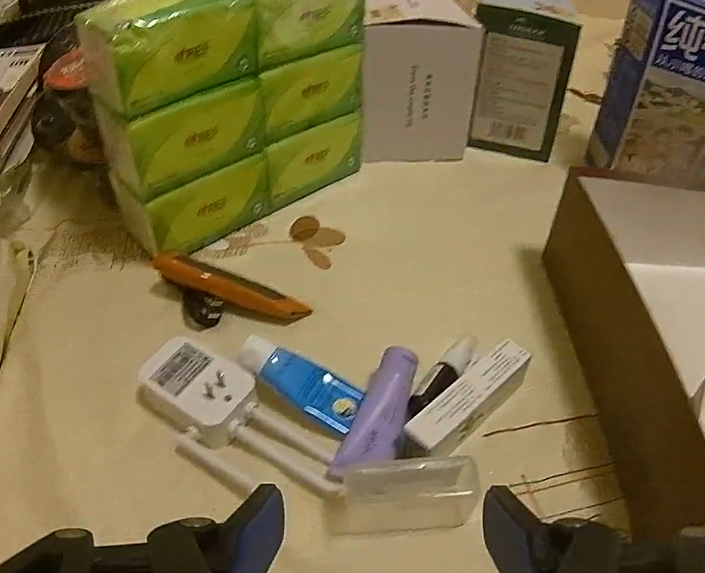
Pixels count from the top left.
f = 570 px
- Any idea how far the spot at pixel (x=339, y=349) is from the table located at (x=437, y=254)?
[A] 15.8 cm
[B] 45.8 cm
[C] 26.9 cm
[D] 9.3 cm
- [A] 15.8 cm
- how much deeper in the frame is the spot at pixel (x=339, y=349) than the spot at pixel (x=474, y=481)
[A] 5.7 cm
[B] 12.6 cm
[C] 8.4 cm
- [B] 12.6 cm
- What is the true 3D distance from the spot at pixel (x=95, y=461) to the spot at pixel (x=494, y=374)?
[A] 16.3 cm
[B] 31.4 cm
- [B] 31.4 cm
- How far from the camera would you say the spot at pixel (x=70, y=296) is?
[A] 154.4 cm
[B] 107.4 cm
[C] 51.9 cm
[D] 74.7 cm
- [C] 51.9 cm
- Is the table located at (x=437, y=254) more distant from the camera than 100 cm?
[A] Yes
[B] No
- [B] No
